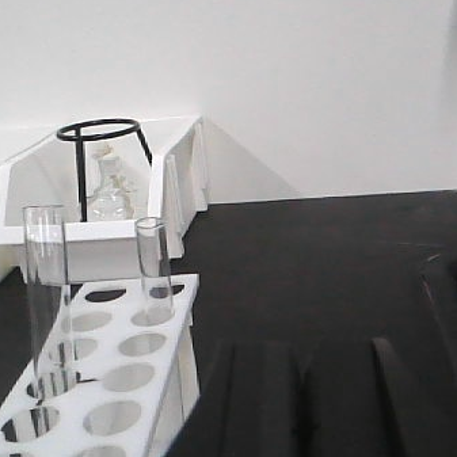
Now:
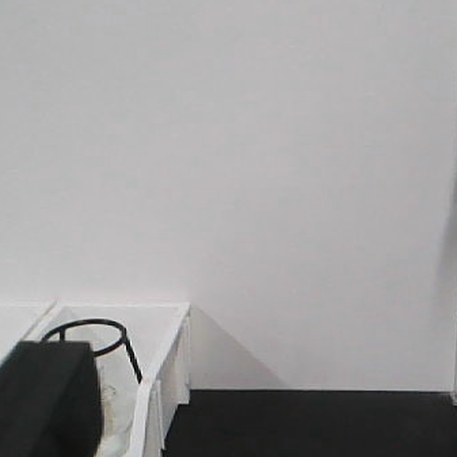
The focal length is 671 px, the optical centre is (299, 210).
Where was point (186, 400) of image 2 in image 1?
[204, 207]
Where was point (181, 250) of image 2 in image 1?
[188, 59]
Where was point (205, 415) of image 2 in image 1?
[223, 218]
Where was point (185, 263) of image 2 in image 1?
[193, 73]
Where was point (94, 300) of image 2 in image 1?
[107, 117]
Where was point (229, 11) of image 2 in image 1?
out of view
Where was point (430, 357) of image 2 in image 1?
[442, 155]
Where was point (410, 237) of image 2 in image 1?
[416, 29]
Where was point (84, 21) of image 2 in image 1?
out of view
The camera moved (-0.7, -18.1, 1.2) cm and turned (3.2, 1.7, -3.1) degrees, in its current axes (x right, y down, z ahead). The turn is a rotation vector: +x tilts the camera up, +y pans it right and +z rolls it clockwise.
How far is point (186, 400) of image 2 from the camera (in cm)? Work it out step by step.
Match in image 1: (204, 207)
Lens distortion: small
Without the rotation = (204, 207) rotated by (-3.2, -1.7, 3.1) degrees = (183, 239)
Parallax in y = 239 - 400 = -161 px
Pixels from centre = 239 - 210 = 29 px
Depth = (focal length * move down - pixels from centre * move ahead) / parallax = (671 * (-18.1) - 29 * 1.2) / (-161) = (-12145.1 - 34.8) / (-161) = -12179.9 / (-161) = 75.7 cm
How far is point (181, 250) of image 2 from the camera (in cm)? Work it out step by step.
Match in image 1: (188, 59)
Lens distortion: small
Without the rotation = (188, 59) rotated by (-3.2, -1.7, 3.1) degrees = (176, 91)
Parallax in y = 91 - 250 = -159 px
Pixels from centre = 91 - 210 = -119 px
Depth = (focal length * move down - pixels from centre * move ahead) / parallax = (671 * (-18.1) - (-119) * 1.2) / (-159) = (-12145.1 - (-142.8)) / (-159) = -12002.3 / (-159) = 75.5 cm
